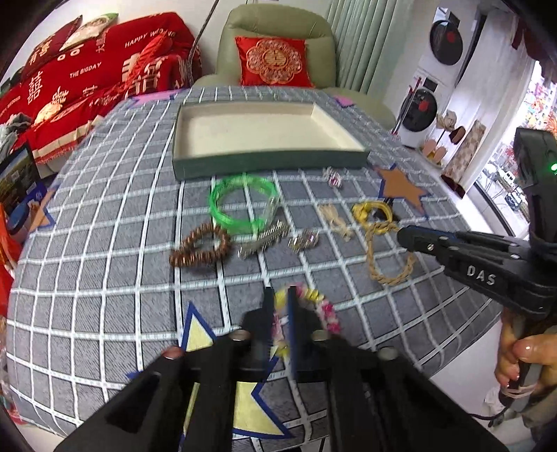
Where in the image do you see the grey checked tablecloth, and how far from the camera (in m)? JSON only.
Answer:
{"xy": [104, 277], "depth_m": 0.151}

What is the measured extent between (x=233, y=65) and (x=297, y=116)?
0.902 meters

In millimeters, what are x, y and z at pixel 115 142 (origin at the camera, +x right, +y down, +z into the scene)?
(-301, -159, 293)

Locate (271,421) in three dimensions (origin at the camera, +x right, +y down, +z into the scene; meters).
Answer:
(-0.006, 0.138, 0.106)

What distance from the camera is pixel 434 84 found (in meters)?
1.281

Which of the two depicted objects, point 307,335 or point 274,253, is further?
point 274,253

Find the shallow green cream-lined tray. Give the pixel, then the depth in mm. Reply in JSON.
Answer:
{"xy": [268, 162], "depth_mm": 266}

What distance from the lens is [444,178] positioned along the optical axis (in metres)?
1.722

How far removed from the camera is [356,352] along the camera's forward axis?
6.5 cm

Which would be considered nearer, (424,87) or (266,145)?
(266,145)

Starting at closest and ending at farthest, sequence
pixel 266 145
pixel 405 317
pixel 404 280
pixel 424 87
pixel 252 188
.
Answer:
pixel 405 317
pixel 404 280
pixel 252 188
pixel 266 145
pixel 424 87

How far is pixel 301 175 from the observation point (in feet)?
0.935

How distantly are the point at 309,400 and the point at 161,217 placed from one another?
220 millimetres

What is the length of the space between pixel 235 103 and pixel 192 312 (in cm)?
38.0

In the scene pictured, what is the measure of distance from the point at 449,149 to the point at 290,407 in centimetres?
259.9

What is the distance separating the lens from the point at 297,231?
0.223 meters

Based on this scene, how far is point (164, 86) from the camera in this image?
0.712 meters

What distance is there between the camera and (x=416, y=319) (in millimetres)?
175

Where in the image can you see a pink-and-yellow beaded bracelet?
[321, 309]

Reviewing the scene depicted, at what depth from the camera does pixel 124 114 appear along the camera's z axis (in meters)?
0.375
